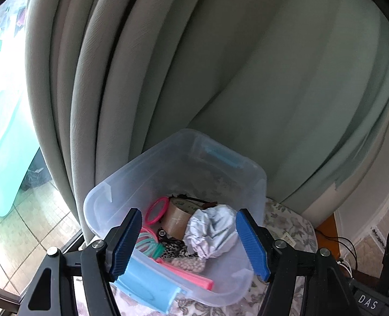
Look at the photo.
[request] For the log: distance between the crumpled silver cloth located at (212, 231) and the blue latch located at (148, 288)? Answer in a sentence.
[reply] The distance is about 4.6 in.
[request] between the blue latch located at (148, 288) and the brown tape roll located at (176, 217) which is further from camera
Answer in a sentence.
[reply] It would be the brown tape roll.
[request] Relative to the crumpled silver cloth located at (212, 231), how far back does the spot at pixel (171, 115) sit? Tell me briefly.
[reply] 7.8 in farther.
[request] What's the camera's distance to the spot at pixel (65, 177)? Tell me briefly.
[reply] Approximately 10.9 in.
